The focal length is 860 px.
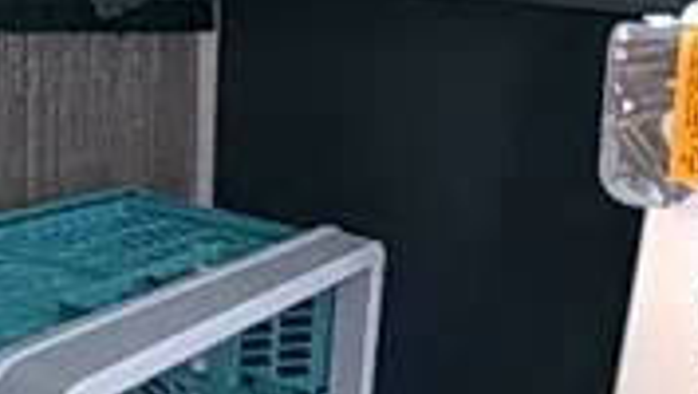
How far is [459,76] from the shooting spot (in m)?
0.44

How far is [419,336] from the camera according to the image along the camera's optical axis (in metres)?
0.48

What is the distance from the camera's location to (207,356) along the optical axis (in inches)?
18.29

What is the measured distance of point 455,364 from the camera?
0.47 m

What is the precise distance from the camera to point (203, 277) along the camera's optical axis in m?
0.33

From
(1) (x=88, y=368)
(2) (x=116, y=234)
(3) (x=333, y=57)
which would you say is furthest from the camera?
(3) (x=333, y=57)

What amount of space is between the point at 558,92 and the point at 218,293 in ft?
0.65

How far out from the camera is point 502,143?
1.425 ft

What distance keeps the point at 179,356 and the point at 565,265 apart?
219mm

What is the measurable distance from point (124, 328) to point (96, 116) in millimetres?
203

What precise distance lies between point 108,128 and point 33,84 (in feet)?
0.17

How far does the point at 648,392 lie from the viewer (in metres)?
0.38

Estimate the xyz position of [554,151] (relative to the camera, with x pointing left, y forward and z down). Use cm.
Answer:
(-10.4, 42.0, -2.3)

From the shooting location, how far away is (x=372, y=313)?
41.3 cm

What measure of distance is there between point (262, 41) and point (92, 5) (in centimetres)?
9.6

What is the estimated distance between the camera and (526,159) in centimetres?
42.9

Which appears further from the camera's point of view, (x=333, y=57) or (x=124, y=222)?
(x=333, y=57)

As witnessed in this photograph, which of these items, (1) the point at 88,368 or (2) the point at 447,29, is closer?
(1) the point at 88,368

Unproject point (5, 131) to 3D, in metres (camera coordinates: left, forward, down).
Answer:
(0.157, 0.416, -0.030)

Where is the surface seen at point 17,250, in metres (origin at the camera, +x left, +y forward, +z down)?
(0.136, 0.373, 0.022)

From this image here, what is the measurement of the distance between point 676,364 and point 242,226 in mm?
212

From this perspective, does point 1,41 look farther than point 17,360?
Yes

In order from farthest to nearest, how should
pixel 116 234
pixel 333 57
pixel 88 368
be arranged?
pixel 333 57, pixel 116 234, pixel 88 368
